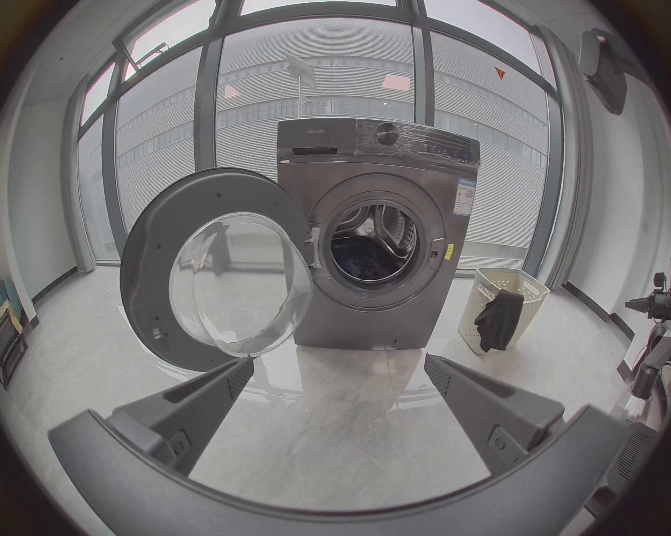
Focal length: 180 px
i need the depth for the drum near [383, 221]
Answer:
Roughly 76.5 centimeters.
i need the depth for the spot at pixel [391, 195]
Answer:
Roughly 47.7 centimeters.
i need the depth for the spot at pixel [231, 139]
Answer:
Roughly 100.9 centimeters.
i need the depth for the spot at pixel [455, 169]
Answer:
Roughly 41.6 centimeters.
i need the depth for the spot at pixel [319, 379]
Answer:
Roughly 62.3 centimeters.
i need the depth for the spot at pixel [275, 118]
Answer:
Roughly 96.3 centimeters.
